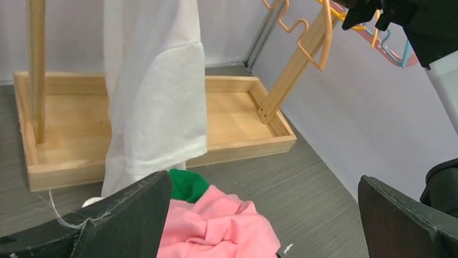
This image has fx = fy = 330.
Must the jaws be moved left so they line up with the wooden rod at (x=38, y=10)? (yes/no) yes
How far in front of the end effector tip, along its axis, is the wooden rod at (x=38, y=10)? ~12.0in
